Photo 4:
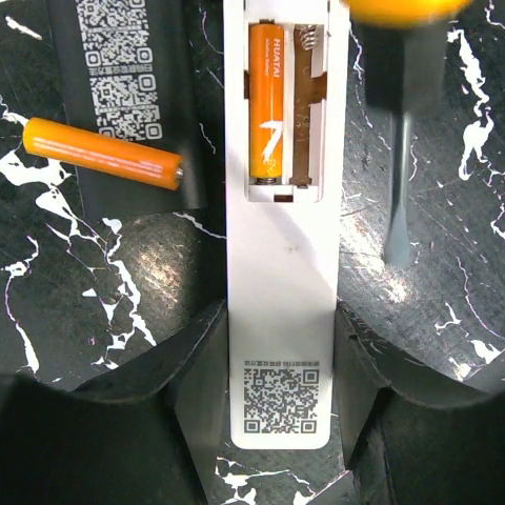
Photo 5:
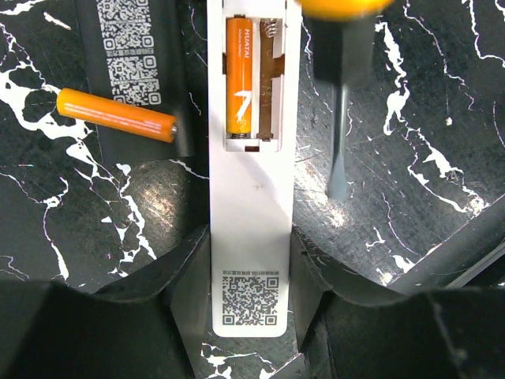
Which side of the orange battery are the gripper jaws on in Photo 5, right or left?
right
